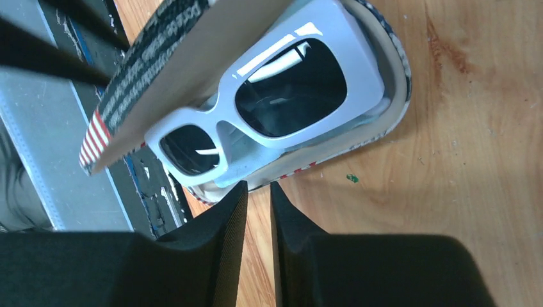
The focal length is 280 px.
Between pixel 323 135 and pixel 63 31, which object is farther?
pixel 63 31

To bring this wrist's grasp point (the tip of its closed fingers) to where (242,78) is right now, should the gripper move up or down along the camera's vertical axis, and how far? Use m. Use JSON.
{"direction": "up", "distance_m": 0.050}

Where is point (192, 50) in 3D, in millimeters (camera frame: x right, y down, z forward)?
(-24, -32, 87)

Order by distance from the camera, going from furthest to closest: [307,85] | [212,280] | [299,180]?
[299,180] > [307,85] > [212,280]

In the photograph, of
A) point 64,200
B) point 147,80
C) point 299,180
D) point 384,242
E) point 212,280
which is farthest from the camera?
point 64,200

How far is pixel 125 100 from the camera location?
0.310ft

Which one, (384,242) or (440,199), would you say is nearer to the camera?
(384,242)

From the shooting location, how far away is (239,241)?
4.58 inches

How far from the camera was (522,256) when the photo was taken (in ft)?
0.348

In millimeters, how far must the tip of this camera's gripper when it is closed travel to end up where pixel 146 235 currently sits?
221

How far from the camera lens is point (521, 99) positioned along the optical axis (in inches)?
3.62

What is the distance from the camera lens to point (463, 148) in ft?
0.348

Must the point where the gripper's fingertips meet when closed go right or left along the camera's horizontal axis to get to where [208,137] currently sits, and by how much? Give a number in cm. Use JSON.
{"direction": "left", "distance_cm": 2.5}

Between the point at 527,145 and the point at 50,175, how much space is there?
0.637 m

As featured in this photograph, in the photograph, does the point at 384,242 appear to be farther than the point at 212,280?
No

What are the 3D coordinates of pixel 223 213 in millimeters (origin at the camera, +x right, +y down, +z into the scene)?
(-16, 22, 97)

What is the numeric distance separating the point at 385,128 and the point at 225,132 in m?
0.073

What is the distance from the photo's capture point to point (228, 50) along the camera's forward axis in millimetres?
102

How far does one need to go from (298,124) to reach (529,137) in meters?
0.081

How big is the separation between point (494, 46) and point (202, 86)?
10.8 centimetres

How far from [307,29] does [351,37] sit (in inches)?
0.61

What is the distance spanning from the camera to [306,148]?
0.417 feet

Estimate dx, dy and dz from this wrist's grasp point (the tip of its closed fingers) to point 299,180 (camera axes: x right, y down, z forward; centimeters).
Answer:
(2.4, -0.3, 1.0)

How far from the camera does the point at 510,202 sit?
103 mm

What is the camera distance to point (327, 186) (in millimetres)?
149

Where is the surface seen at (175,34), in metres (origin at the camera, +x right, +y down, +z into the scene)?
(-0.027, -0.033, 0.077)
